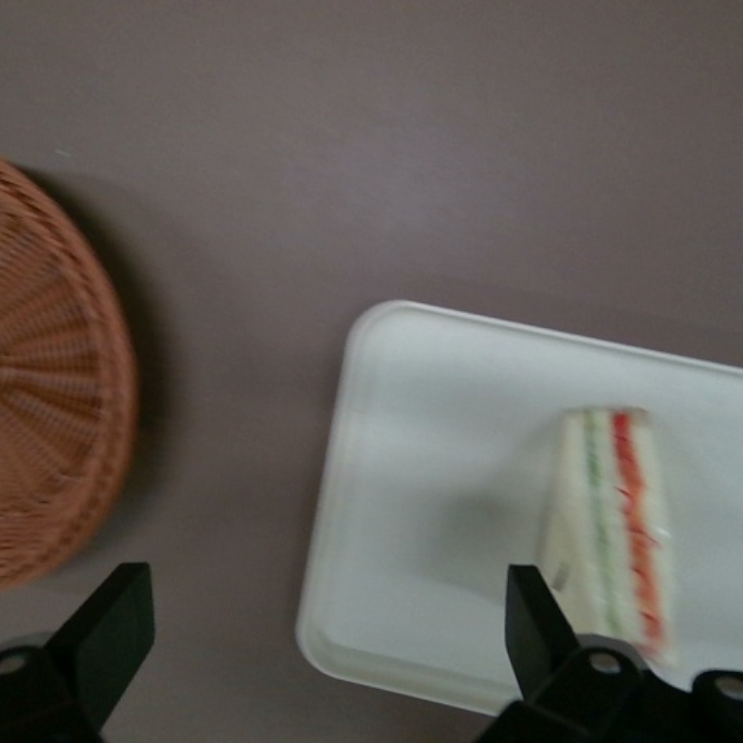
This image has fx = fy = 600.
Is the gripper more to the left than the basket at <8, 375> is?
no
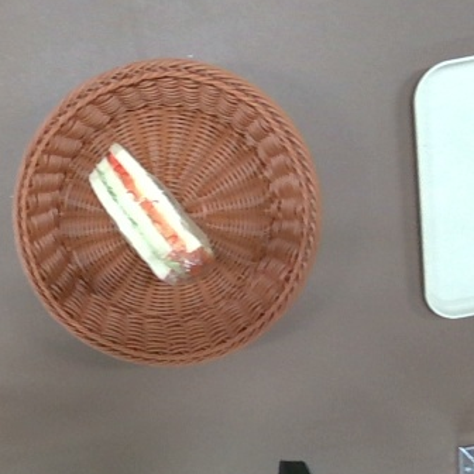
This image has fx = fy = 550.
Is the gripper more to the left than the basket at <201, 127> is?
yes
